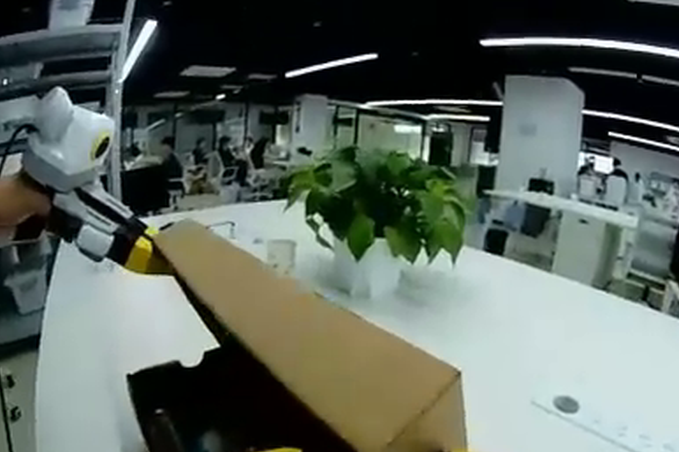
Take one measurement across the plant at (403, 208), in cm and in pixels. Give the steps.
True span ≈ 35.2 cm
Edges: (288, 195), (467, 216)
Span in pixels = sqrt((467 - 288)^2 + (216 - 195)^2) = 180 px
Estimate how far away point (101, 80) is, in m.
2.203
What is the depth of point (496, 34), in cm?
342.4
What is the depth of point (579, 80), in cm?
454.9
